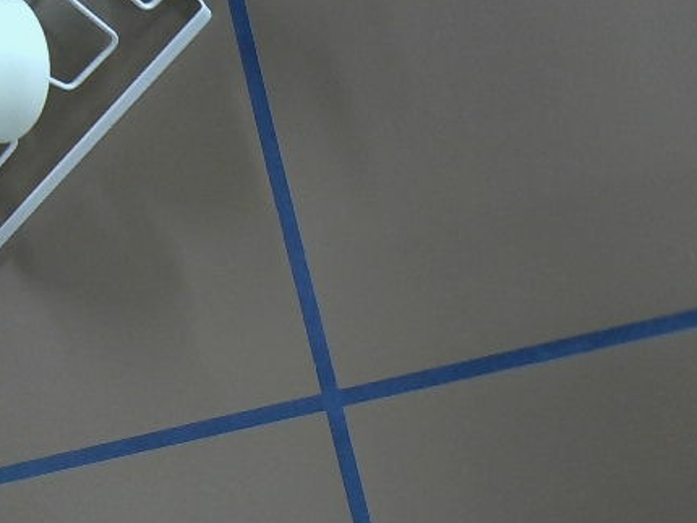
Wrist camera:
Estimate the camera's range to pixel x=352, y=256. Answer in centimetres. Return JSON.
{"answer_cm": 42.4}

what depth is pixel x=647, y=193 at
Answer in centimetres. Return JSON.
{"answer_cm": 40.6}

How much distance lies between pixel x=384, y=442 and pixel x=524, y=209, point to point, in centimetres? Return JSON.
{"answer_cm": 14.9}

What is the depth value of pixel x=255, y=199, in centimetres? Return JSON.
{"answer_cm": 43.2}

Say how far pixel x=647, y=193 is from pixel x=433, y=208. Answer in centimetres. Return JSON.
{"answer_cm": 11.3}

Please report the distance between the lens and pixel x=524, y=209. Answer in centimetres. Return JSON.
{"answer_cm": 41.4}

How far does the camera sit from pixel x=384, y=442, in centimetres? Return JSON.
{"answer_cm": 41.7}

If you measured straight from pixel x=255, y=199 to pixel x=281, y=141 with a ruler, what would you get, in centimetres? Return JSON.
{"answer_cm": 3.6}

